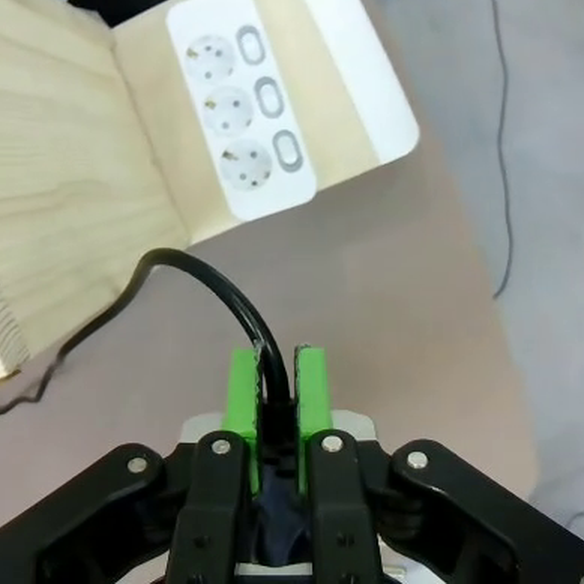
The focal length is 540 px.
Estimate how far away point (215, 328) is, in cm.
51.0
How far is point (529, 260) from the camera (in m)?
1.410
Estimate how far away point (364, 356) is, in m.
0.502
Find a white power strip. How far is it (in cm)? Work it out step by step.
Pixel: (219, 36)
Edge pixels: (197, 114), (284, 85)
Apparent size = sqrt((284 - 197)**2 + (114 - 85)**2) = 92 px
Actual size ~ 6.8 cm
Distance from the camera = focal length * actual size / apparent size = 540 * 6.8 / 92 = 39.9 cm
